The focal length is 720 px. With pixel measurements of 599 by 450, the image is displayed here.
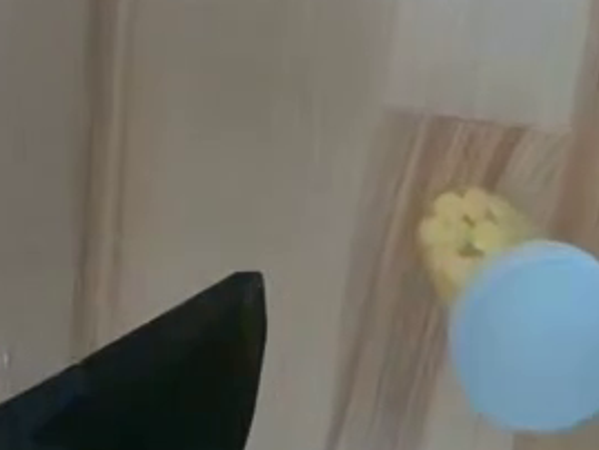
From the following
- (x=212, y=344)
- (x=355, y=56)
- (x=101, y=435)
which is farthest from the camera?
(x=355, y=56)

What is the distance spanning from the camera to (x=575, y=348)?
0.308 ft

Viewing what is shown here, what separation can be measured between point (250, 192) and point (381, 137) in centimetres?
3.0

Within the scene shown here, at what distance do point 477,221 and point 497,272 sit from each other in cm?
5.6

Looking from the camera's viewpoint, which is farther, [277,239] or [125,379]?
[277,239]

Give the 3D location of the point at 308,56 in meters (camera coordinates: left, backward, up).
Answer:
(-0.002, -0.146, 0.034)

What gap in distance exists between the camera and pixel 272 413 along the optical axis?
164 mm

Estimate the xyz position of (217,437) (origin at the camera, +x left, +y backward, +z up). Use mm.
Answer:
(9, -91, -25)

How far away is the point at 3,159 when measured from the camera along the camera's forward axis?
15.2cm

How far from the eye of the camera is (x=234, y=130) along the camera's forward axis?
150 millimetres

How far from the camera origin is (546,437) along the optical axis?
0.165m

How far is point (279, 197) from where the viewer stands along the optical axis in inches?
6.02

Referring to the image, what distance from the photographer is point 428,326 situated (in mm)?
159

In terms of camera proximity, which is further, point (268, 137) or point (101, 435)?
point (268, 137)

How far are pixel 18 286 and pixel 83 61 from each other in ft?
0.159

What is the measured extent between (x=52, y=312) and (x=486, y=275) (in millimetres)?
100

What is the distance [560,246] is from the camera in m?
0.094

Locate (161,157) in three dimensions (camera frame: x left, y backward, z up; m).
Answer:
(0.027, -0.151, 0.014)

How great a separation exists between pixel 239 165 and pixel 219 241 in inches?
0.65

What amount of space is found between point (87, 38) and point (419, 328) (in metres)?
0.091

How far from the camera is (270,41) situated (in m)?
0.145

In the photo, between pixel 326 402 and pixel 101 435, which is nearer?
pixel 101 435

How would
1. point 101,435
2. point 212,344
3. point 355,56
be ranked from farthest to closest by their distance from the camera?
point 355,56, point 212,344, point 101,435
